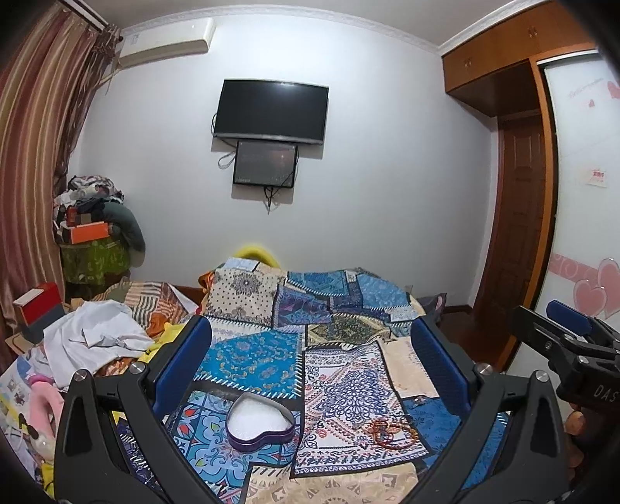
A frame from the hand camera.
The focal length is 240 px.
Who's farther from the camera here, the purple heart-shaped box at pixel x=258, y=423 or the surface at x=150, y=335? The surface at x=150, y=335.
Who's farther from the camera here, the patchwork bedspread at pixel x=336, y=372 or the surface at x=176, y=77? The surface at x=176, y=77.
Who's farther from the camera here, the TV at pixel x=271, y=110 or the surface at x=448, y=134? The surface at x=448, y=134.
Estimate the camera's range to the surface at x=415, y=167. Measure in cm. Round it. 164 cm.
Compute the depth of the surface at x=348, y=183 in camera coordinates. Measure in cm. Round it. 161 cm.
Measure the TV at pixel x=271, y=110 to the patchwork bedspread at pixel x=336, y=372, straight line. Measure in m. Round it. 1.52 m.
